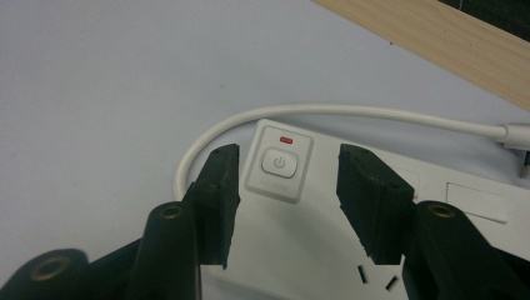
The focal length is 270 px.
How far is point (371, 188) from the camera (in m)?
0.08
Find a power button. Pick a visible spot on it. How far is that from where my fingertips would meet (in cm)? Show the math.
Where the fingertips would meet: at (286, 165), depth ≈ 11.2 cm
Power button: at (280, 161), depth ≈ 14.2 cm
Ahead = object depth − fingertip depth = 14.2 − 11.2 = 3.0 cm
Right of the fingertips ≈ 0.0 cm
Down from the fingertips ≈ 0.0 cm
Distance = √(ahead² + right² + down²) = √(3.0² + 0.0² + 0.0²) = 3.0 cm
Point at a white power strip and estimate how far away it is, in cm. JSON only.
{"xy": [296, 258], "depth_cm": 12.7}
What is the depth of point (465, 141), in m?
0.18
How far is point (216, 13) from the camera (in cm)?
21.7
